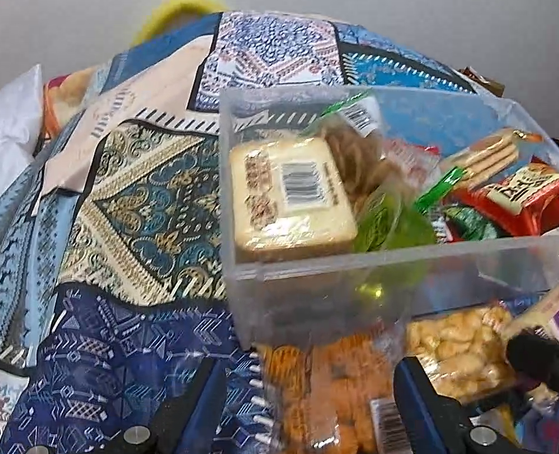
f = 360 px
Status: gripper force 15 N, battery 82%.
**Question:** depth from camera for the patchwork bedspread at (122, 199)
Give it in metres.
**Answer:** 0.277 metres

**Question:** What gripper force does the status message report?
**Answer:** The gripper force is 15 N.

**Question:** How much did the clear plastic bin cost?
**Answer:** Can't tell from the photo.

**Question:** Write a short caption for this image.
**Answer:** A clear bin of packaged snacks on a patchwork cloth.

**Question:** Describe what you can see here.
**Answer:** A clear plastic bin holding several packaged foods sits on a patterned patchwork cloth, with more packets of snacks in front of it and dark gripper fingers at the bottom edge.

